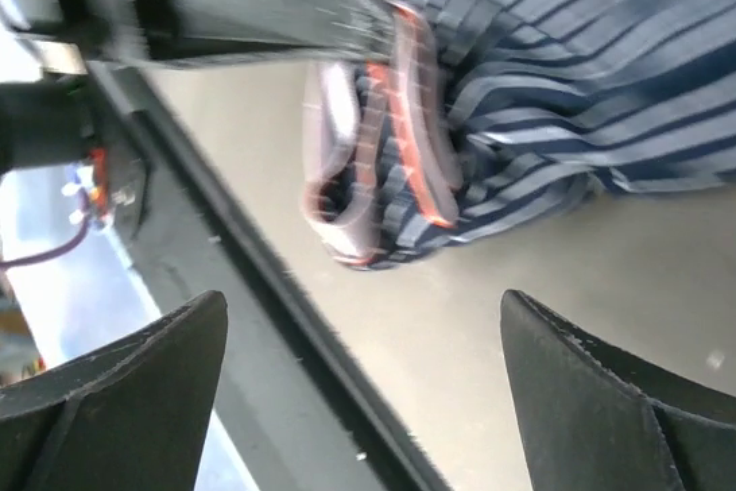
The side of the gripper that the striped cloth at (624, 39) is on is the right.
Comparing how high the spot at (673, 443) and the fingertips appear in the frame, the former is lower.
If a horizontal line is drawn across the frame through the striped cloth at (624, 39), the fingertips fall below it.
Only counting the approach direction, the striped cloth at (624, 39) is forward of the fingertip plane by 4.0 centimetres.
